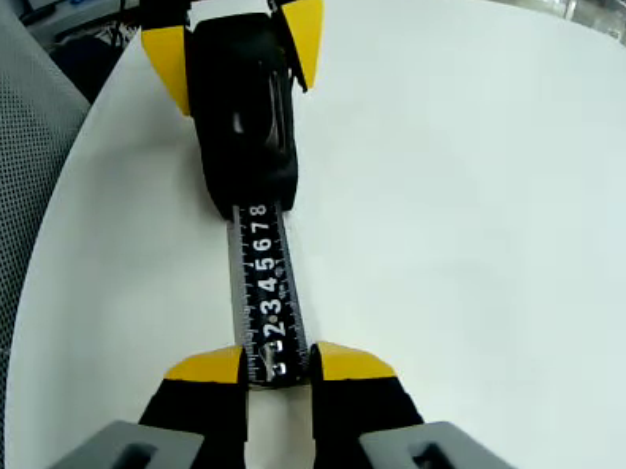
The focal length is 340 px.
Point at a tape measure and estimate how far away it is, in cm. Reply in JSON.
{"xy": [268, 316], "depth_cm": 12.4}
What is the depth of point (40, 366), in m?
0.115
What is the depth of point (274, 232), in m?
0.152
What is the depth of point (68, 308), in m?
0.138
